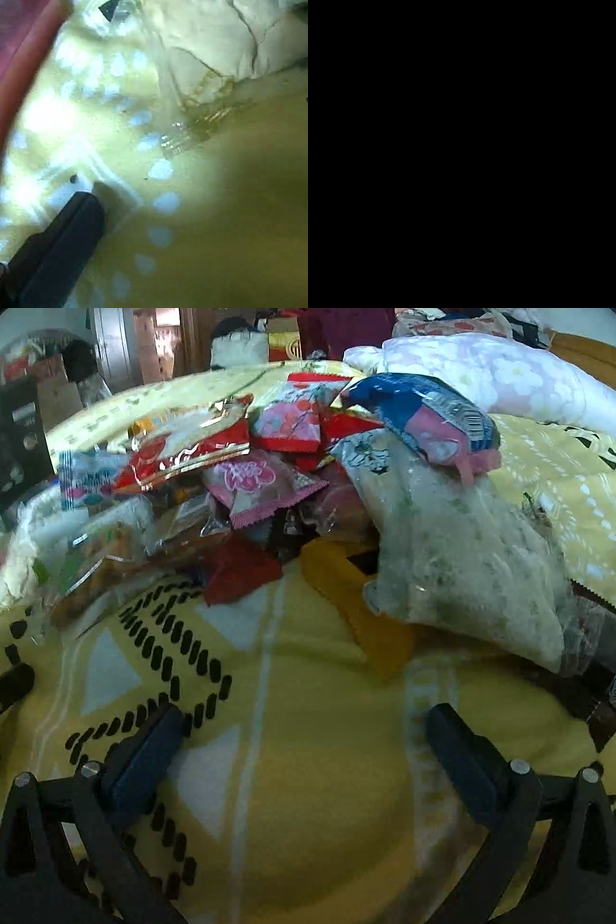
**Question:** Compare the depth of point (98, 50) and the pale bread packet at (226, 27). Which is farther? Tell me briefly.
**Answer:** Comparing the pale bread packet at (226, 27) and point (98, 50), the more distant object is point (98, 50).

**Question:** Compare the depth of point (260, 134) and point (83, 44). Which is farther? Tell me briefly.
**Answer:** Comparing point (83, 44) and point (260, 134), the more distant object is point (83, 44).

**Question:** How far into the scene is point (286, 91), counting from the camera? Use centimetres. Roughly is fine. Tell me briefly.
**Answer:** The camera is separated from point (286, 91) by 11 centimetres.

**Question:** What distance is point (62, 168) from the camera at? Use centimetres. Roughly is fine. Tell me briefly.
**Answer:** The camera sees point (62, 168) at a depth of 11 centimetres.

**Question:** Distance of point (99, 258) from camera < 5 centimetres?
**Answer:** No

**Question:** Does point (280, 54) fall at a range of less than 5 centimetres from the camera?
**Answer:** No

